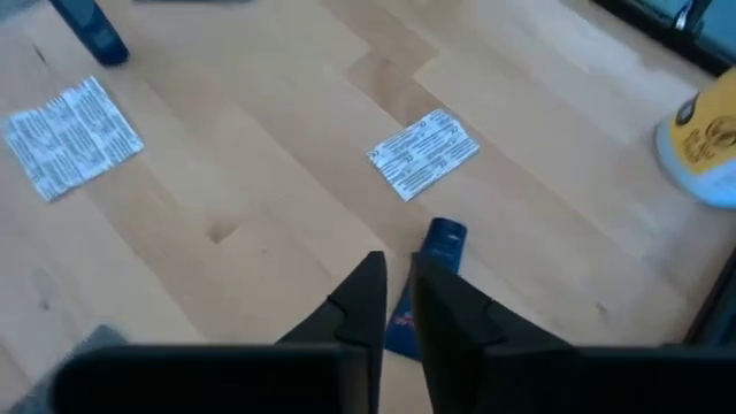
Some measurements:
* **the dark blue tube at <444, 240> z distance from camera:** 27.7 cm
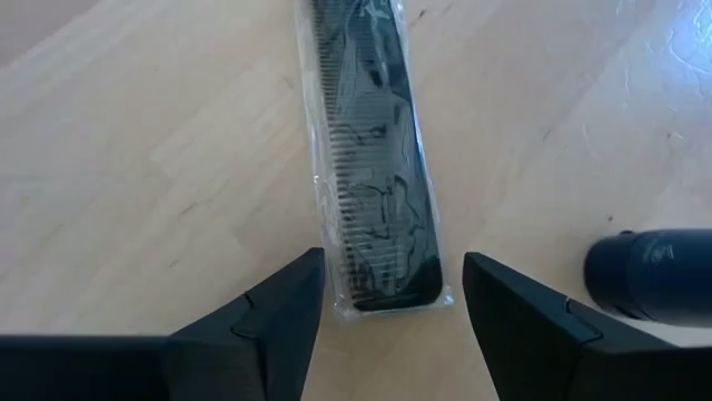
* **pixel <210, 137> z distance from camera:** 9.7 cm
